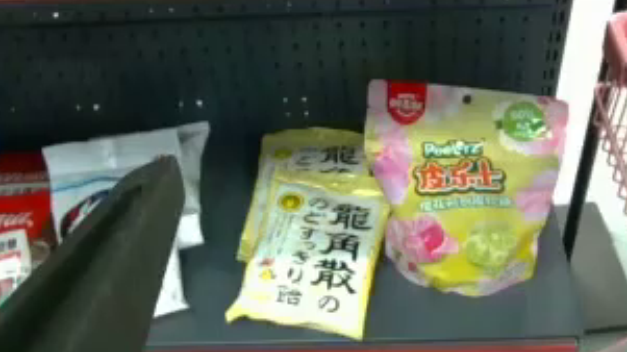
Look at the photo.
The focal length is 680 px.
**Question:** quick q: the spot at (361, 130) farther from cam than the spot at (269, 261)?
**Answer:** Yes

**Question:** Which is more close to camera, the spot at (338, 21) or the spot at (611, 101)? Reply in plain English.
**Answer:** Going with the spot at (611, 101).

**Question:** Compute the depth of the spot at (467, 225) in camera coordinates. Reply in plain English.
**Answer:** Its depth is about 24 inches.

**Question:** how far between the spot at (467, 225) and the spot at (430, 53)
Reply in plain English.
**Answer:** 9 inches or so.

